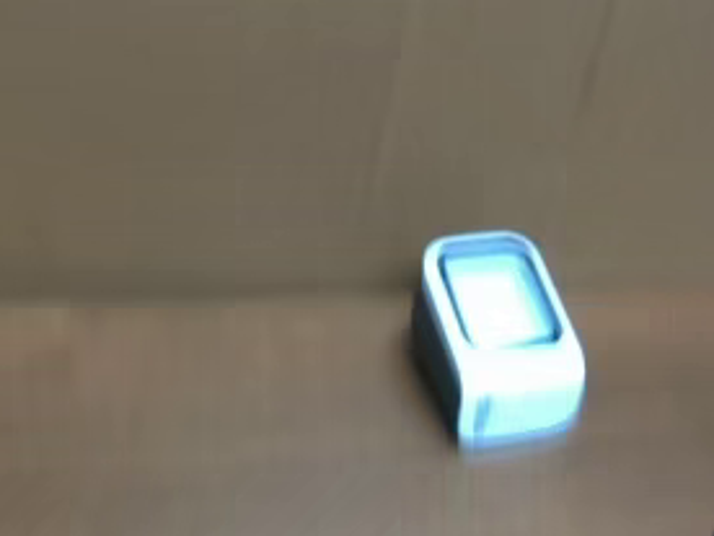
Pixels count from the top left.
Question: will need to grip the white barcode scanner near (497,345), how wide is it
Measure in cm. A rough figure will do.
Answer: About 10 centimetres, judging by the image.

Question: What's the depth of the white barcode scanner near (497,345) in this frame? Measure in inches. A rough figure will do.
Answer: The white barcode scanner near (497,345) sits about 22 inches away.

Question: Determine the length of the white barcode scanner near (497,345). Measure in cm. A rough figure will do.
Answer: Roughly 15 centimetres at its longest.

